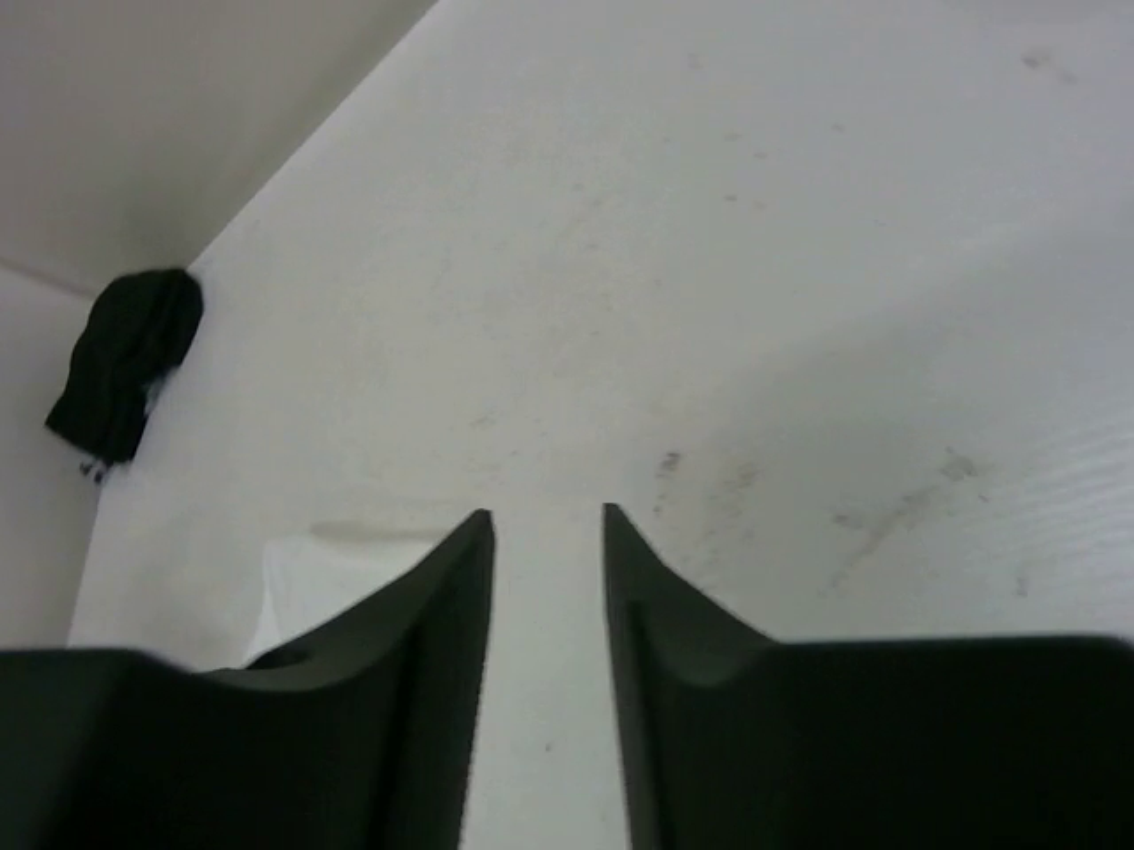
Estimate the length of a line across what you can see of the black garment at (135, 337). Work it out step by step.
Physical span ≈ 21.3 cm
Edge pixels: (80, 449), (169, 270)
Span in the image = sqrt((169 - 80)^2 + (449 - 270)^2) = 200 px
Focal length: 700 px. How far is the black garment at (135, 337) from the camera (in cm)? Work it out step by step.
Distance = focal length * physical span / span in the image = 700 * 21.3 / 200 = 74.5 cm
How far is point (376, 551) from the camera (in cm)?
37.0
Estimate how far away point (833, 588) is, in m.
0.207
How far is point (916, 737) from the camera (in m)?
0.031
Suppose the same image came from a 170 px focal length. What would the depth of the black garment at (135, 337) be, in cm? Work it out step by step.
Distance = focal length * physical span / span in the image = 170 * 21.3 / 200 = 18.1 cm
